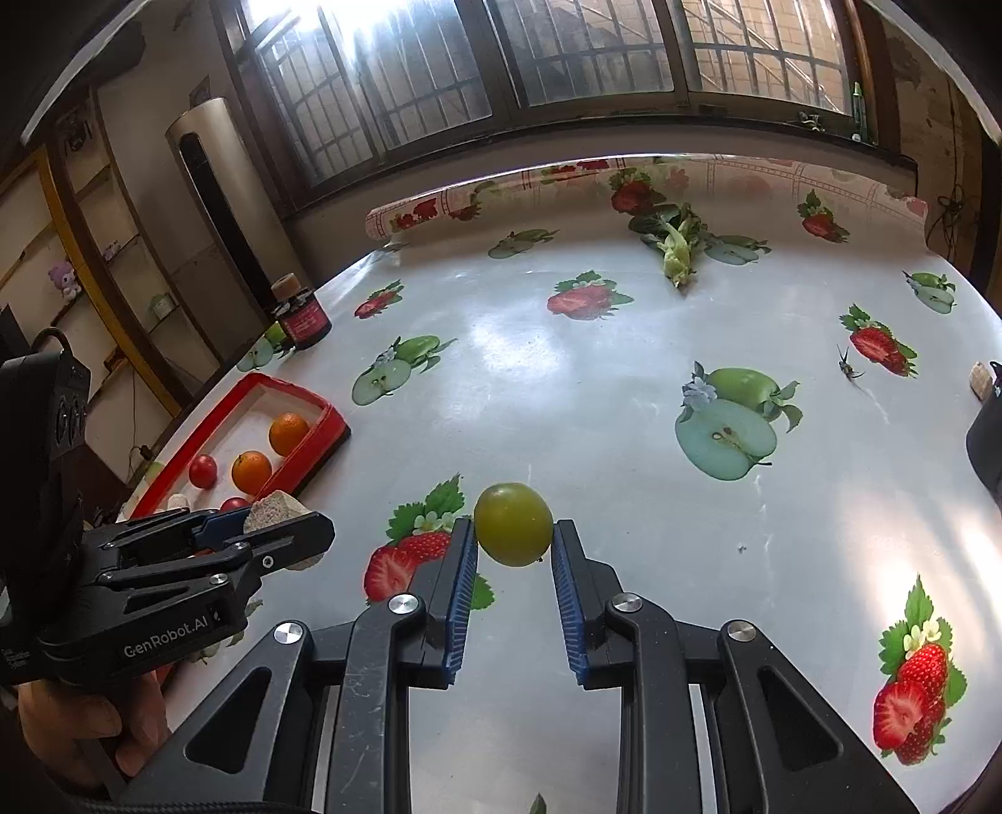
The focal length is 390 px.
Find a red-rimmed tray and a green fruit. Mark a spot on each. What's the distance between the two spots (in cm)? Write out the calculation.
Red-rimmed tray: at (235, 427), depth ≈ 34.5 cm
Green fruit: at (513, 521), depth ≈ 11.1 cm
Difference in the image plane ≈ 30.5 cm
Depth difference = 34.5 - 11.1 = 23.4 cm
Distance = √(difference in the image plane² + depth difference²) = √(30.5² + 23.4²) = 38.4 cm
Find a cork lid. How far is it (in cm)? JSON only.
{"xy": [287, 287], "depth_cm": 37.4}
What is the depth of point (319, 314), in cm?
42.0
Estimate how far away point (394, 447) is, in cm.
25.4
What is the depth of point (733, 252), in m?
0.326
